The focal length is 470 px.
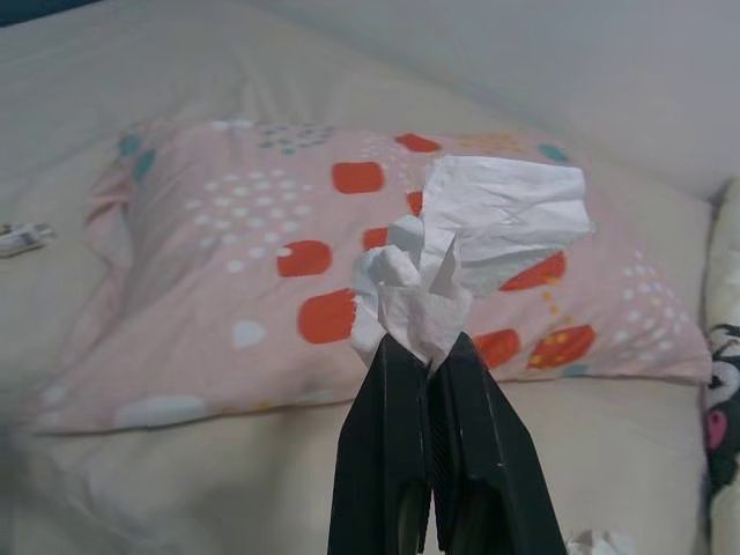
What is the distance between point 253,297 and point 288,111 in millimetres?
476

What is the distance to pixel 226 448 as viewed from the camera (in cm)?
39.4

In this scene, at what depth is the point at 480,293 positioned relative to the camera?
99mm

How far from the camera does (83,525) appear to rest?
37.5 cm

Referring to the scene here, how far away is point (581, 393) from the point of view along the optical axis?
49.9cm

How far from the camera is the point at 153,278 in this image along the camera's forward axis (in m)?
0.388

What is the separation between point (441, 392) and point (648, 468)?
487 millimetres

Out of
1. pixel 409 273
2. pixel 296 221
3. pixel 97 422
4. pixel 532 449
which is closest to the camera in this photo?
pixel 532 449

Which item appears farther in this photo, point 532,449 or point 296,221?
point 296,221

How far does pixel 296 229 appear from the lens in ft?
1.370

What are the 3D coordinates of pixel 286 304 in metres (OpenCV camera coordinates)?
(-0.070, 0.026, 0.379)

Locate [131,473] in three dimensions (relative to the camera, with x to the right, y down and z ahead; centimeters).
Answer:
(-19.2, 16.1, 37.0)

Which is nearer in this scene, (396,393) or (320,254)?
(396,393)

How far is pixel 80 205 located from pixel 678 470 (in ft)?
2.300

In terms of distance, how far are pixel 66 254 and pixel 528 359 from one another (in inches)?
19.09

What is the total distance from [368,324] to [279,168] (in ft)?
1.320

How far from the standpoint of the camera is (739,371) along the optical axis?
19.56 inches

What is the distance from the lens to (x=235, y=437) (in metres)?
0.401

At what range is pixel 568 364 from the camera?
0.464m

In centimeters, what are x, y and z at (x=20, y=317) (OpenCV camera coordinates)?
(-33.2, 4.3, 43.7)

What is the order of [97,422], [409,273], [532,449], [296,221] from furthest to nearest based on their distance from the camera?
[296,221] → [97,422] → [409,273] → [532,449]

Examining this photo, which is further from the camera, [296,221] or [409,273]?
[296,221]

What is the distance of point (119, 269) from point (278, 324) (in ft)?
0.702
